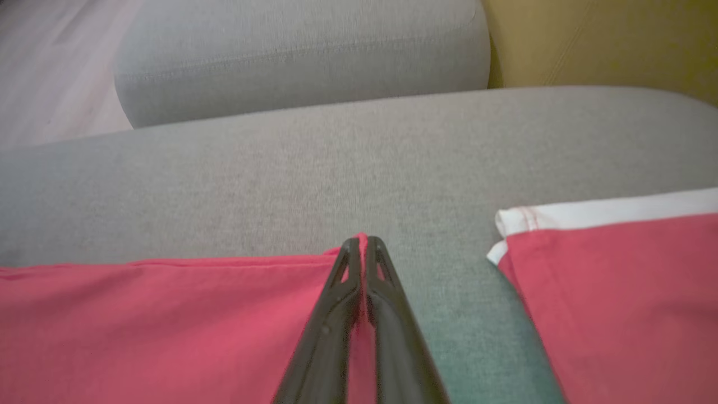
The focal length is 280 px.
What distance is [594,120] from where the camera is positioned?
0.215 metres

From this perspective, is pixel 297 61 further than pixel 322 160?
Yes

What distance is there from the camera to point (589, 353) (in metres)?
0.106

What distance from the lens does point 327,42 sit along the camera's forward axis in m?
0.338

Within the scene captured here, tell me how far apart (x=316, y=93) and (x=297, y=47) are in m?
0.057

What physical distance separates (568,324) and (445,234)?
74 mm

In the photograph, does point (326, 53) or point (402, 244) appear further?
point (326, 53)

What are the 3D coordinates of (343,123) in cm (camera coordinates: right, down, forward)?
(-1.4, -8.5, 23.3)

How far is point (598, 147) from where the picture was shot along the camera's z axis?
198 millimetres

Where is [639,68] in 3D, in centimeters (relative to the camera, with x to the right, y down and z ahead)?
(31.9, -17.7, 29.5)

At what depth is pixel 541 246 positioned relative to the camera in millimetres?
135

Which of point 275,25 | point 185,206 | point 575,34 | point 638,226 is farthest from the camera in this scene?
point 275,25

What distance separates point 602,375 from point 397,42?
37.1cm

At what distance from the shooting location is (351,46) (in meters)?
0.338

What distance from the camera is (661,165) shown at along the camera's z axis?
18.7cm

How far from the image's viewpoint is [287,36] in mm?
340

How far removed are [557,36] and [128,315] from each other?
46.3cm

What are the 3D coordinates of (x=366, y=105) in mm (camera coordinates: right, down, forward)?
(7, -107, 249)

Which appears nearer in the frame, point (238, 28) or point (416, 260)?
point (416, 260)

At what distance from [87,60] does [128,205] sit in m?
1.379

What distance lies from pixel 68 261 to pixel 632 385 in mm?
313

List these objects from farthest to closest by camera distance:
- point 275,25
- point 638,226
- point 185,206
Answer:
point 275,25
point 185,206
point 638,226

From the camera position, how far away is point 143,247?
17.8 cm
